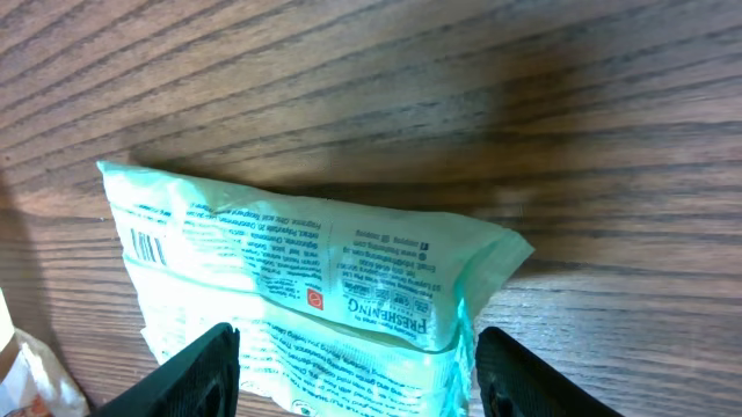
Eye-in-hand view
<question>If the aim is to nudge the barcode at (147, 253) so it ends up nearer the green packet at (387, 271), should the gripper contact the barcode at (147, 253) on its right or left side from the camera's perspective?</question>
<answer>left</answer>
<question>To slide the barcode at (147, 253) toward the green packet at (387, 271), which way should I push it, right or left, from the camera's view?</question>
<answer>right</answer>
